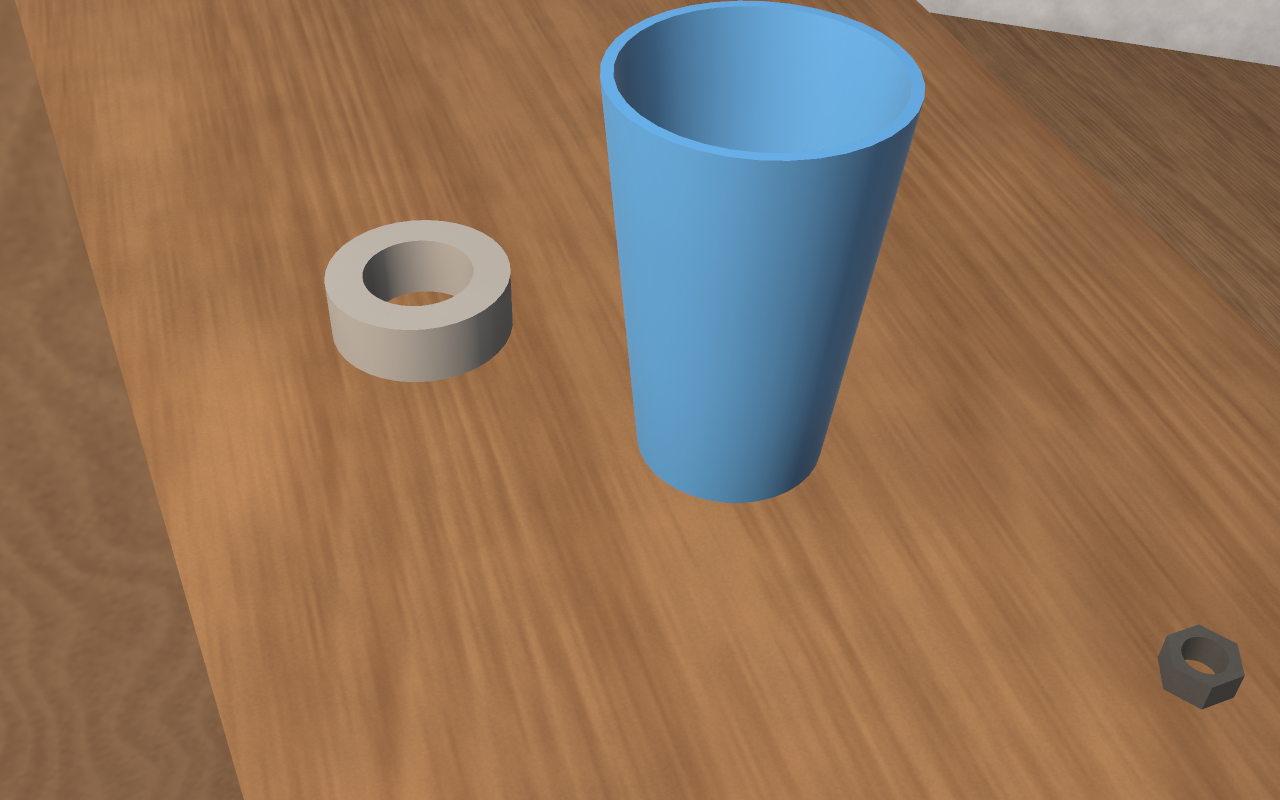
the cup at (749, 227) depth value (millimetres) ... 302
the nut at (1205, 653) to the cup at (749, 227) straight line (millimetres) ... 149
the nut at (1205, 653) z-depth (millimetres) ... 333
